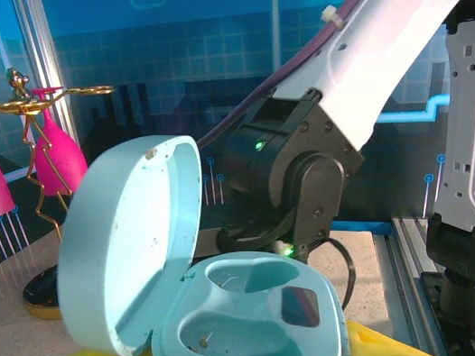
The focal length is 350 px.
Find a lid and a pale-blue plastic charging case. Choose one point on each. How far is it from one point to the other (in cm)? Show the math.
Lid: pixel (131, 225), depth ≈ 7.5 cm
Pale-blue plastic charging case: pixel (243, 329), depth ≈ 7.3 cm
Difference across the image ≈ 3.2 cm
Depth difference = 7.5 - 7.3 = 0.2 cm
Total distance = √(difference across the image² + depth difference²) = √(3.2² + 0.2²) = 3.2 cm
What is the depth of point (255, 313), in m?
0.075
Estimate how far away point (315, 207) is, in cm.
21.2
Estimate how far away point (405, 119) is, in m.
0.646
